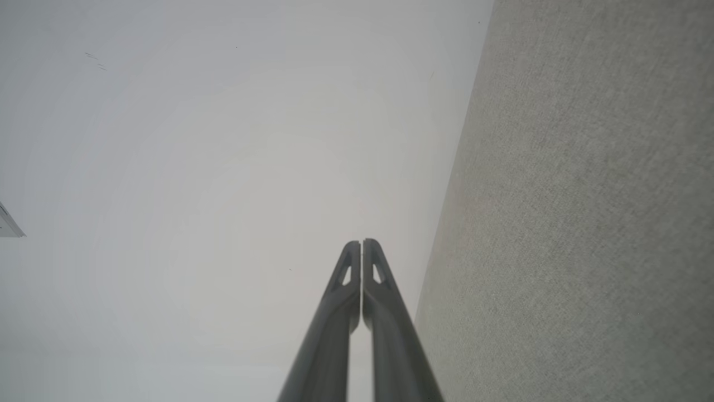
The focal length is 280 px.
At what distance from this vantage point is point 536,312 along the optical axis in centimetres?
19.1

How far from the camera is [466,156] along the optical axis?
0.340 metres

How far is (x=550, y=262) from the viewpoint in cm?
18.1

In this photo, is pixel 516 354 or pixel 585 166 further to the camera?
pixel 516 354

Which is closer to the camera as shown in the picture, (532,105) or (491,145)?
(532,105)

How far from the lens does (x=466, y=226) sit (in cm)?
32.4

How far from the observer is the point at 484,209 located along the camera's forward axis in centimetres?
27.8

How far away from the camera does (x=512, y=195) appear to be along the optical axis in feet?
0.747

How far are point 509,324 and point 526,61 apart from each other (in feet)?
0.713

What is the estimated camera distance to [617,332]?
13.2 centimetres

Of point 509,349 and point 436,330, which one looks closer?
point 509,349

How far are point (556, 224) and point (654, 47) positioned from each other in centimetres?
10.5

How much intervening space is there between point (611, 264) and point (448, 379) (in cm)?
29.2

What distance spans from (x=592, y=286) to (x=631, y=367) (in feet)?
0.134

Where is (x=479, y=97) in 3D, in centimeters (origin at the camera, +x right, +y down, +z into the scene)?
(14.5, -11.9, 31.7)

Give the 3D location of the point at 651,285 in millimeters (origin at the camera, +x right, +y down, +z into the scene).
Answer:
(134, 39, 117)

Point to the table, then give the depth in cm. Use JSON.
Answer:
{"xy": [585, 224], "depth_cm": 15.4}

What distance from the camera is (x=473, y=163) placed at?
1.031ft
